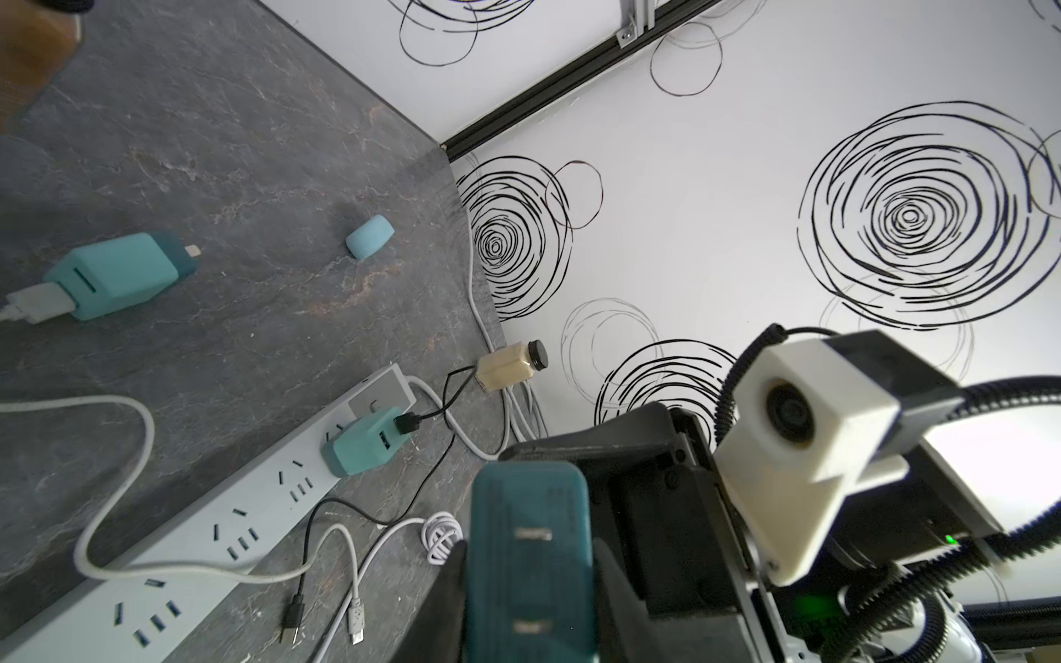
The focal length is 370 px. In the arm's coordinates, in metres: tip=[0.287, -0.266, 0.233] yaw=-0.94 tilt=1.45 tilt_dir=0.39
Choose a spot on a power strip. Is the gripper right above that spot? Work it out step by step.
Power strip: pixel (116, 620)
Going straight down, the gripper lands at: (113, 631)
Offset right in the image ≈ -0.001 m
Offset up in the image ≈ 0.003 m
Image right, in the arm's axes = (cos(yaw), sin(yaw)) = (cos(-0.94), sin(-0.94)) = (0.590, -0.808)
Image up, in the arm's axes = (-sin(yaw), cos(yaw)) = (0.808, 0.590)
Move = offset right × image right + offset up × image up = -0.001 × (0.590, -0.808) + 0.003 × (0.808, 0.590) = (0.002, 0.003) m
Target = tip + move = (0.287, -0.266) + (0.002, 0.003) = (0.289, -0.263) m
Distance to move = √(0.002² + 0.003²) = 0.004 m
Lined up (within 0.02 m)? 0.004 < 0.02, so yes
